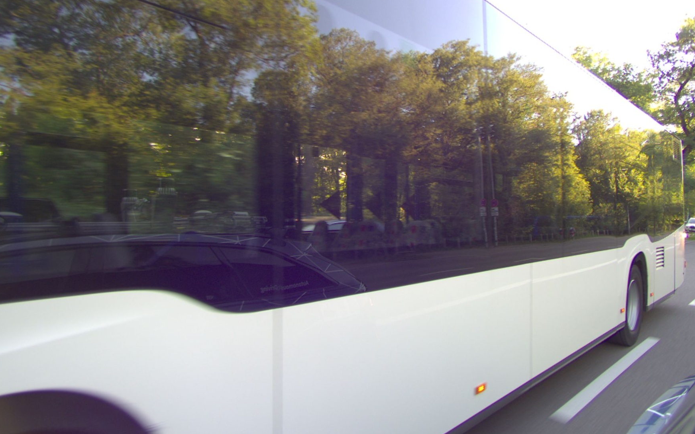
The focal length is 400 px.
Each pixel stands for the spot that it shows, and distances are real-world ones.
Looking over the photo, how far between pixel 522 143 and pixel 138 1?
460 cm

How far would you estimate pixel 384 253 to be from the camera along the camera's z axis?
4.76 meters

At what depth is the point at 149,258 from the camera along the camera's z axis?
2523 mm

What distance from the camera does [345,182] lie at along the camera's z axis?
5.28 feet

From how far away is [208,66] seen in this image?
1.20m

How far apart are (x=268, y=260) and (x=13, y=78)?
95.9 inches

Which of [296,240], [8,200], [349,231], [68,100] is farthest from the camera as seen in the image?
[349,231]

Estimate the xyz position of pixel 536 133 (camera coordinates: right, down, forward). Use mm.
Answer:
(2933, -1254, 6180)

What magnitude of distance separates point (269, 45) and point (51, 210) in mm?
2425

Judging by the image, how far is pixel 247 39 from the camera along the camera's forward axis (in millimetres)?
1323

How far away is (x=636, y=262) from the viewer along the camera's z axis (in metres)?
5.31

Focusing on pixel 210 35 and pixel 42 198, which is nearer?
pixel 210 35

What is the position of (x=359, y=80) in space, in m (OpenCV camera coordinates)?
(0.05, -0.54, 1.62)

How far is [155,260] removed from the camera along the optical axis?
8.35ft

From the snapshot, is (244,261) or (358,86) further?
(244,261)

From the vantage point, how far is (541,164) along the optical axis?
26.3 feet

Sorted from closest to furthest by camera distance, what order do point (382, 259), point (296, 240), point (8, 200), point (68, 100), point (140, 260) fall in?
1. point (140, 260)
2. point (8, 200)
3. point (68, 100)
4. point (296, 240)
5. point (382, 259)

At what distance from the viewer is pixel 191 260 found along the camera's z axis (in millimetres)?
3568

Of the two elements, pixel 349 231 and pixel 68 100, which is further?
pixel 349 231

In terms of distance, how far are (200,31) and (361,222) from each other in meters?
3.11

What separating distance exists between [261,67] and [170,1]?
0.31m

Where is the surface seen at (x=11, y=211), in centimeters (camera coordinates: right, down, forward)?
(-235, -4, 274)

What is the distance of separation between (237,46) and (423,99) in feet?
3.23
